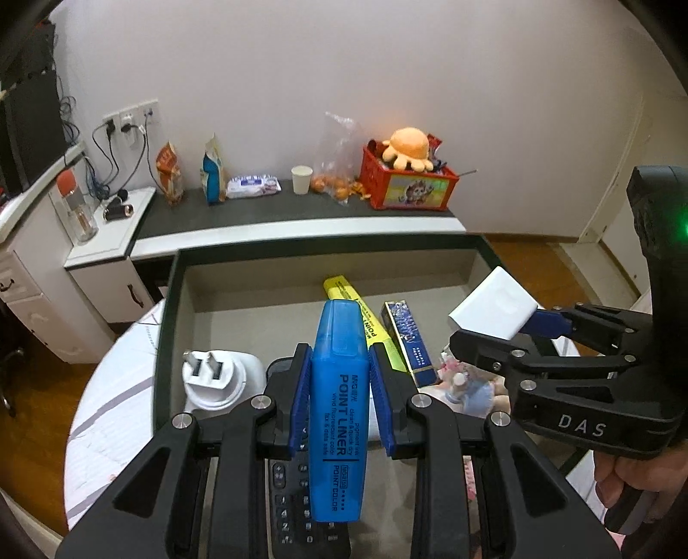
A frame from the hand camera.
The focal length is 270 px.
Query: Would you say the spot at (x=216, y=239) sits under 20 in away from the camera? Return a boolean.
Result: false
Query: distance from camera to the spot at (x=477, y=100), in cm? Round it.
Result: roughly 83 cm
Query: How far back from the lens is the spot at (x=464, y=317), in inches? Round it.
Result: roughly 6 in
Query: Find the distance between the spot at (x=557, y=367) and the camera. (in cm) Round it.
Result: roughly 8 cm
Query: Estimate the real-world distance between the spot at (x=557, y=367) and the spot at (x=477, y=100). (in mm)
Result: roughly 1236 mm
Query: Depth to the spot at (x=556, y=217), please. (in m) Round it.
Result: roughly 1.61 m
